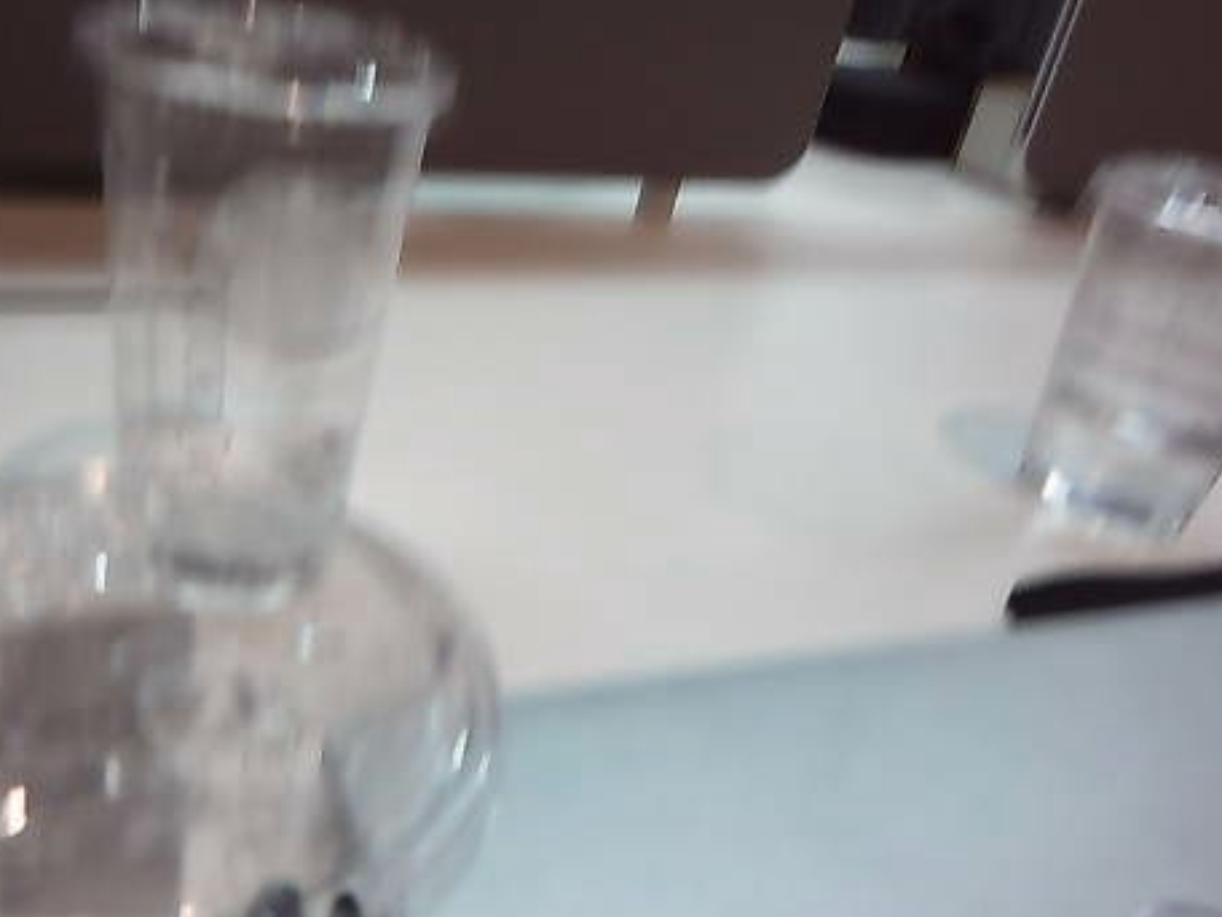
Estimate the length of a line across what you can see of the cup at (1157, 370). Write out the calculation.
Actual span ≈ 14.6 cm
Edge pixels: (1119, 524), (1211, 161)
Apparent span = √((1211 - 1119)² + (524 - 161)²) = 374 px
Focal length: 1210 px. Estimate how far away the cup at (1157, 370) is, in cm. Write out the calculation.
Distance = focal length × actual span / apparent span = 1210 × 14.6 / 374 = 47.2 cm
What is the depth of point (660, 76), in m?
0.72
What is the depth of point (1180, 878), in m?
0.28
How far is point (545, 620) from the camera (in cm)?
37.6
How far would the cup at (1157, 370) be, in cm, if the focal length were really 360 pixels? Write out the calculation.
Distance = focal length × actual span / apparent span = 360 × 14.6 / 374 = 14.1 cm
